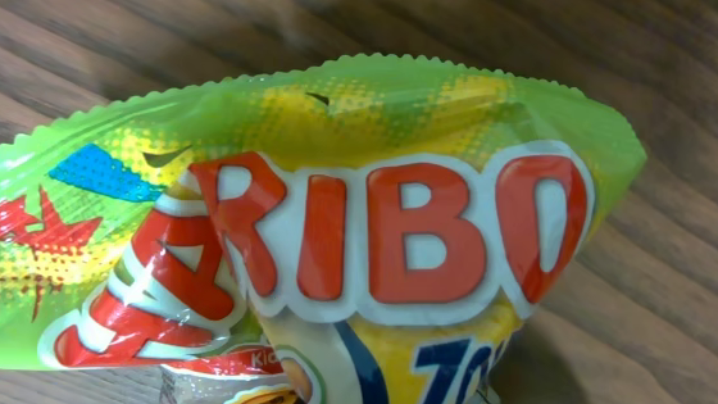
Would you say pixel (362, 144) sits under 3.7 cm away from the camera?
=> No.
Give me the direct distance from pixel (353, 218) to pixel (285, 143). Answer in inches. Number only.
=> 0.9
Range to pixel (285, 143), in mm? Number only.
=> 77
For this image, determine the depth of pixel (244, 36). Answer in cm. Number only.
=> 9.7
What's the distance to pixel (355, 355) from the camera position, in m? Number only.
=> 0.063
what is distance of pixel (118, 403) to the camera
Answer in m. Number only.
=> 0.131
